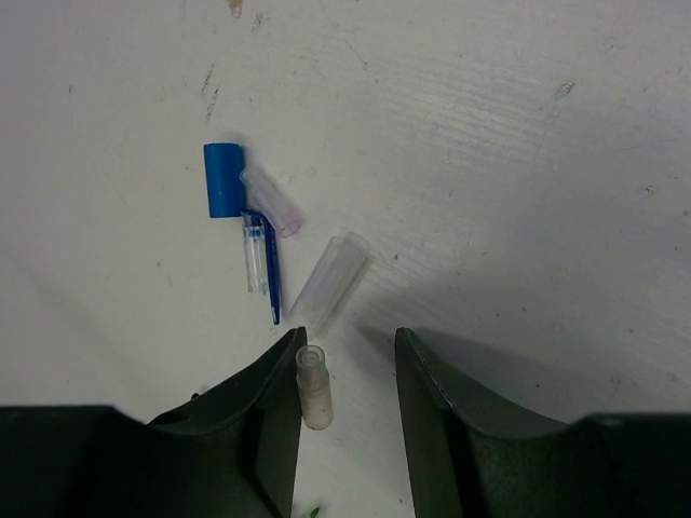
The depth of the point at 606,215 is 11.5 centimeters.
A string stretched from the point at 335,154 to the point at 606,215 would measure 9.2 centimeters.
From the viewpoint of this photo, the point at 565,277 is 12.3 centimeters away.
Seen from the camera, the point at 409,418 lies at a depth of 11.2 centimeters.
